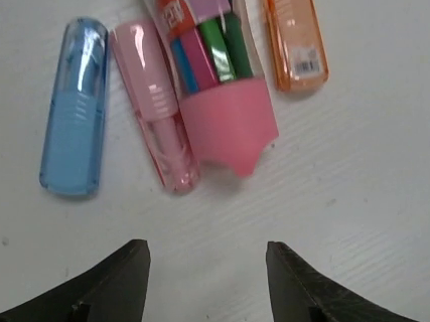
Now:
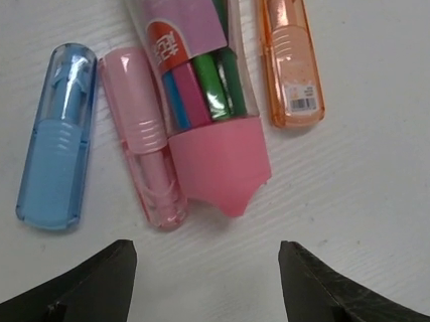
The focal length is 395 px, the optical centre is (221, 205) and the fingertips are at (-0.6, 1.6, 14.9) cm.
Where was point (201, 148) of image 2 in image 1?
[210, 111]
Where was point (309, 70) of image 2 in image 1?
[312, 34]
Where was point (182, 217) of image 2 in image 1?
[195, 180]
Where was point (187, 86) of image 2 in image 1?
[195, 51]
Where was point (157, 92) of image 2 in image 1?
[166, 60]
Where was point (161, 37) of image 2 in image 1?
[168, 4]
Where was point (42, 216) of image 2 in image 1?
[64, 183]
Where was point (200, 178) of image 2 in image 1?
[211, 140]
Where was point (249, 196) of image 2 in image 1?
[258, 158]
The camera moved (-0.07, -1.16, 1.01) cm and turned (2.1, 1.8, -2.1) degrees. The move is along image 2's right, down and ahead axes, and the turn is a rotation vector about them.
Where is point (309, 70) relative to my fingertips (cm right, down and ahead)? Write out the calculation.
In image 1: (312, 34)
Lens distortion: small
With the camera's turn undone = (312, 34) rotated by (-2.1, -1.8, 2.1) degrees = (304, 55)
Shift in y = 55 - 70 = -15 px
Pixels from centre = 55 - 205 = -150 px
Depth = (focal length * move down - pixels from centre * move ahead) / shift = (395 * (-1.16) - (-150) * 1.01) / (-15) = (-458.2 - (-151.5)) / (-15) = -306.7 / (-15) = 20.4 cm
Right of the camera = (x - centre x) * depth / focal length = (309 - 221) * 20.4 / 395 = 4.5 cm
Down from the camera = (y - centre y) * depth / focal length = (70 - 205) * 20.4 / 395 = -7.0 cm
Offset = (right, down, depth) - fingertips = (4.5, -7.0, 20.4) - (-0.6, 1.6, 14.9) = (5.1, -8.6, 5.5) cm
Would closing now pinch that exact spot? no
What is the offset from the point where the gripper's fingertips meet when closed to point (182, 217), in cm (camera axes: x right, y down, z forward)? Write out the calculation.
In image 1: (195, 180)
Lens distortion: small
With the camera's turn undone = (195, 180) rotated by (-2.1, -1.8, 2.1) degrees = (183, 193)
Shift in y = 193 - 217 = -24 px
Pixels from centre = 193 - 205 = -12 px
Depth = (focal length * move down - pixels from centre * move ahead) / shift = (395 * (-1.16) - (-12) * 1.01) / (-24) = (-458.2 - (-12.12)) / (-24) = -446.08 / (-24) = 18.6 cm
Right of the camera = (x - centre x) * depth / focal length = (182 - 221) * 18.6 / 395 = -1.8 cm
Down from the camera = (y - centre y) * depth / focal length = (217 - 205) * 18.6 / 395 = 0.6 cm
Offset = (right, down, depth) - fingertips = (-1.8, 0.6, 18.6) - (-0.6, 1.6, 14.9) = (-1.2, -1.0, 3.7) cm
Would closing now pinch that exact spot? no
